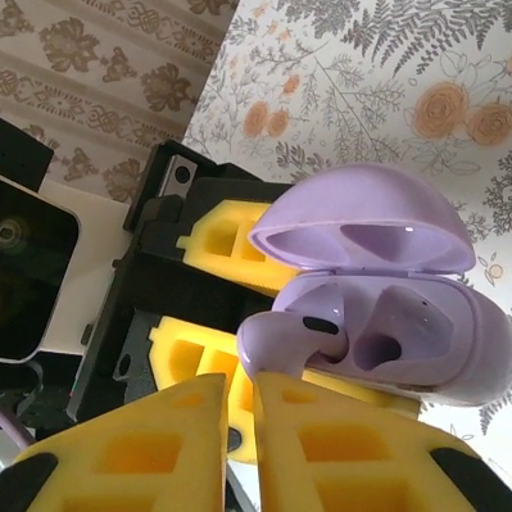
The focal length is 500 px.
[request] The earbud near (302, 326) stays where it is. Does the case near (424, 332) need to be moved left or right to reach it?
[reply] left
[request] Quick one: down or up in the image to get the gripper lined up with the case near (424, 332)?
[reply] up
